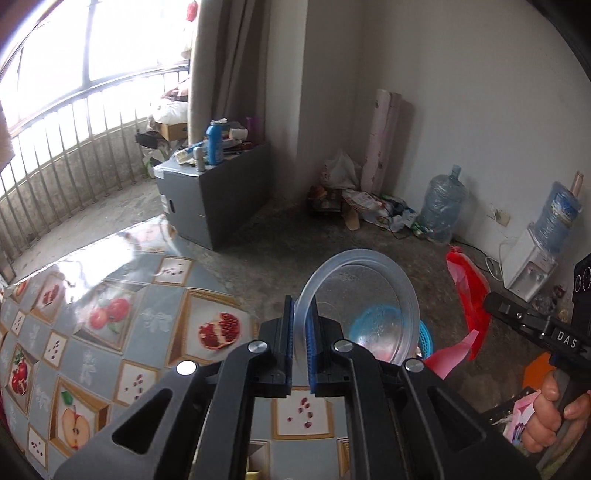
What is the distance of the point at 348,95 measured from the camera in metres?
1.258

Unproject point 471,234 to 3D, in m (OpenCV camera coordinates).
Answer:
(1.225, -0.102, 1.236)

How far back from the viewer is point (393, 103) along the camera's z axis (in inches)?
41.03

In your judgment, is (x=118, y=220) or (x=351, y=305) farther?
(x=118, y=220)

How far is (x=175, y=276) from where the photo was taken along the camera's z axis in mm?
342

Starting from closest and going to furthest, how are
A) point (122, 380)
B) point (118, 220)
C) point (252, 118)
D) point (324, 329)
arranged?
point (324, 329) < point (122, 380) < point (252, 118) < point (118, 220)

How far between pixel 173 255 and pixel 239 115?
1.190m

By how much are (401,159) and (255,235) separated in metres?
1.108

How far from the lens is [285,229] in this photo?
4.045 feet

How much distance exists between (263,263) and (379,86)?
4.500 feet

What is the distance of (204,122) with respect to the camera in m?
1.081

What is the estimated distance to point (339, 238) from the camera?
47.35 inches

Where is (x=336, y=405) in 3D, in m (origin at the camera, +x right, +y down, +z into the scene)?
(0.048, 0.181, 0.215)

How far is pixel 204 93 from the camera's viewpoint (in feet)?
3.162

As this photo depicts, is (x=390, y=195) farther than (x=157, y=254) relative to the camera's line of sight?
Yes

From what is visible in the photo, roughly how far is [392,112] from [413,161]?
390 mm

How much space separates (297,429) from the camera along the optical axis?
0.191 m

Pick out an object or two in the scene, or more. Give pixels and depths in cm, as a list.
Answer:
- fruit-print table [122, 307]: 28.2 cm
